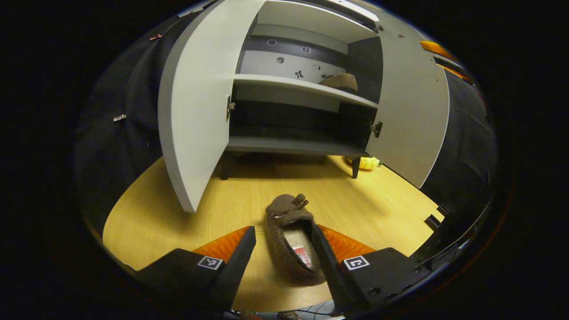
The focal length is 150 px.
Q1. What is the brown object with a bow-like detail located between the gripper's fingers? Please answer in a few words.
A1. A brown slip-on shoe.

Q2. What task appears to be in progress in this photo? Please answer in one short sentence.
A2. A gripper appears to be picking up a shoe, probably to place it in the open cabinet.

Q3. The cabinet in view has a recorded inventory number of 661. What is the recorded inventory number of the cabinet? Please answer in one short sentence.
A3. The recorded inventory number of the cabinet is 661.

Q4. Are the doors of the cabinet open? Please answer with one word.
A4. Yes

Q5. What's the distance from my viewpoint to the light wooden floor at pixel 177,222 in centimetres? Digits only.
A5. 23.5

